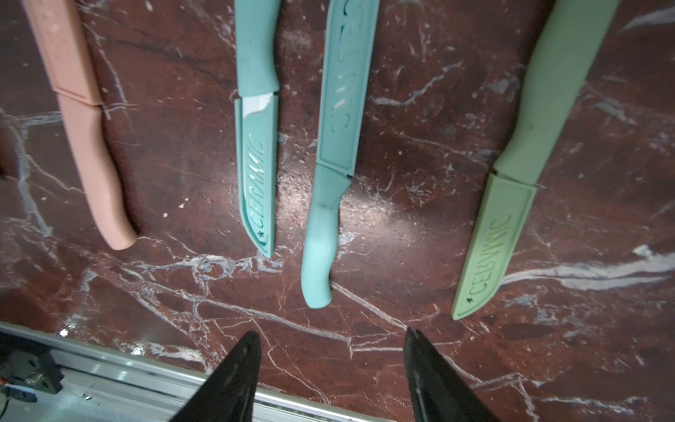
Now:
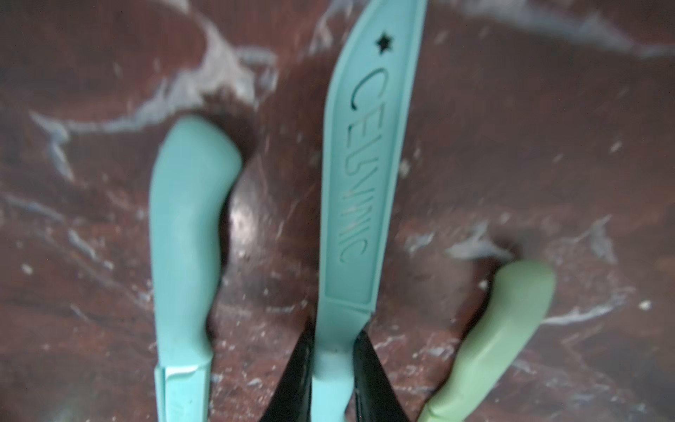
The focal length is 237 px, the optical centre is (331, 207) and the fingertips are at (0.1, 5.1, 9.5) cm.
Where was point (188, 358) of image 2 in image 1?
[260, 81]
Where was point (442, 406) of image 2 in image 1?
[512, 157]
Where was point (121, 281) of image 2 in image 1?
[210, 11]
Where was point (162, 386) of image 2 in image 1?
[240, 122]
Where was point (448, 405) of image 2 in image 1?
[519, 152]
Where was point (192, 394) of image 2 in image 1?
[263, 139]
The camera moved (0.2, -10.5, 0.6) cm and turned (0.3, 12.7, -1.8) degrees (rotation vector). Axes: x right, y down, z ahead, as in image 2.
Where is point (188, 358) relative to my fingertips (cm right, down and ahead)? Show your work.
Same point in image 1: (260, 81)
Lens distortion: small
Corrected for the turn = (260, 81) rotated by (-0.3, -12.7, 1.8) degrees = (202, 67)
Parallax in y = 67 − 358 = -291 px
Pixels from centre = 67 − 207 = -140 px
Depth = (focal length × move down − pixels from centre × move ahead) / parallax = (237 × (-10.5) − (-140) × 0.6) / (-291) = (-2488.5 − (-84)) / (-291) = -2404.5 / (-291) = 8.3 cm
Right of the camera ≈ -5.0 cm
Down from the camera ≈ 4.9 cm
Offset = (right, down, depth) − fingertips = (-5.0, 4.9, 8.3) − (0.1, 5.1, 9.5) = (-5.1, -0.2, -1.2) cm
Between the fingers? no
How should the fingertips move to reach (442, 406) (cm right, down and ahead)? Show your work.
Same point in image 1: (512, 157)
Lens distortion: small
Corrected for the turn = (512, 157) rotated by (-0.3, -12.7, 1.8) degrees = (441, 169)
Parallax in y = 169 − 406 = -237 px
Pixels from centre = 169 − 207 = -38 px
Depth = (focal length × move down − pixels from centre × move ahead) / parallax = (237 × (-10.5) − (-38) × 0.6) / (-237) = (-2488.5 − (-22.8)) / (-237) = -2465.7 / (-237) = 10.4 cm
Right of the camera ≈ 4.9 cm
Down from the camera ≈ 8.2 cm
Offset = (right, down, depth) − fingertips = (4.9, 8.2, 10.4) − (0.1, 5.1, 9.5) = (4.8, 3.1, 0.9) cm
Between the fingers? no
